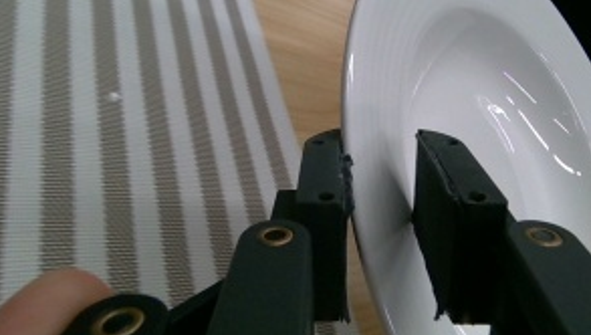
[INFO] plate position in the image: (x=479, y=73)
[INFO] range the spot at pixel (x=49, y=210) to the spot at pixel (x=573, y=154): 24 cm.
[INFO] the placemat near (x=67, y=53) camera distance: 23 cm.
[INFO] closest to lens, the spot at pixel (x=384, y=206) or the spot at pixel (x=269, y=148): The spot at pixel (x=384, y=206).
